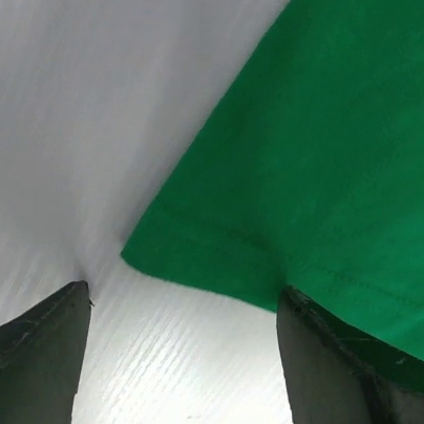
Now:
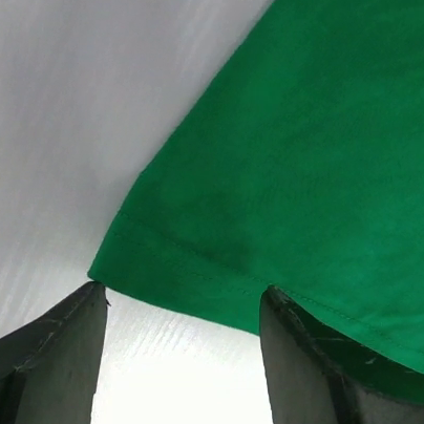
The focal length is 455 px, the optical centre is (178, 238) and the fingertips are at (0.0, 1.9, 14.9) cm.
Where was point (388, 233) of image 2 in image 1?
out of view
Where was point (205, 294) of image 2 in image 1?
[251, 280]
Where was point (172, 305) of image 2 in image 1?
[216, 290]
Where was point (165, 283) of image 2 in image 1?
[206, 270]
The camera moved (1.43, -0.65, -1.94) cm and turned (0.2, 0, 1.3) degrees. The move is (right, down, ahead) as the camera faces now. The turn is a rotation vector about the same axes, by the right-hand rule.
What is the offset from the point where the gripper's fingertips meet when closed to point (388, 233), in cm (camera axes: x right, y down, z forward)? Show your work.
In image 1: out of view, so can't triangulate
Depth by eye ~ 16.0 cm
Right of the camera = (x - centre x) * depth / focal length = (388 - 178) * 16.0 / 455 = 7.4 cm
Down from the camera = (y - centre y) * depth / focal length = (233 - 238) * 16.0 / 455 = -0.2 cm
From the fingertips = (right, down, depth) - fingertips = (7.4, -0.2, 16.0) - (0.0, 1.9, 14.9) = (7.4, -2.1, 1.1) cm
Between the fingers? no
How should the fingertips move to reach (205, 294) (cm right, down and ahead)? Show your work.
In image 1: (251, 280)
Lens distortion: small
Without the rotation = (251, 280) rotated by (-0.2, 0, -1.3) degrees = (252, 280)
Parallax in x = 252 - 205 = 47 px
Pixels from centre = 252 - 178 = 74 px
Depth = (focal length * move right - pixels from centre * move ahead) / parallax = (455 * 1.43 - 74 * (-1.94)) / 47 = (650.65 - (-143.56)) / 47 = 794.21 / 47 = 16.9 cm
Right of the camera = (x - centre x) * depth / focal length = (205 - 178) * 16.9 / 455 = 1.0 cm
Down from the camera = (y - centre y) * depth / focal length = (294 - 238) * 16.9 / 455 = 2.1 cm
From the fingertips = (right, down, depth) - fingertips = (1.0, 2.1, 16.9) - (0.0, 1.9, 14.9) = (1.0, 0.2, 2.0) cm
Between the fingers? maybe
